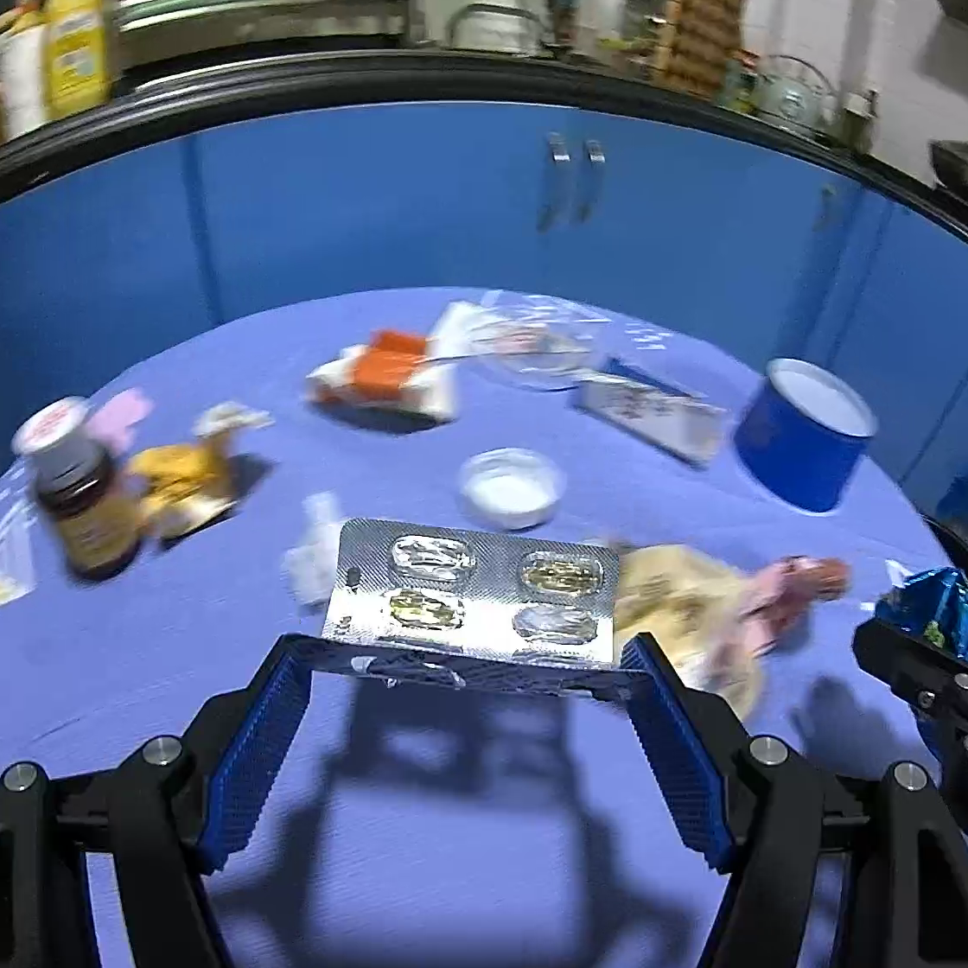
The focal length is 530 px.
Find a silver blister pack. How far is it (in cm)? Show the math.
Position in the image: (474, 594)
Edge pixels: (337, 578), (613, 609)
Apparent span = √((613 - 337)² + (609 - 578)²) = 278 px
Physical span ≈ 7.0 cm
Depth = focal length · physical span / apparent span = 530 · 7.0 / 278 = 13.3 cm
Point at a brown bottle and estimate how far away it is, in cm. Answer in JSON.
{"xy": [79, 493], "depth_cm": 16.5}
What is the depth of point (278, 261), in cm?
39.1
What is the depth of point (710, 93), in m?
0.925
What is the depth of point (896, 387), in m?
1.048
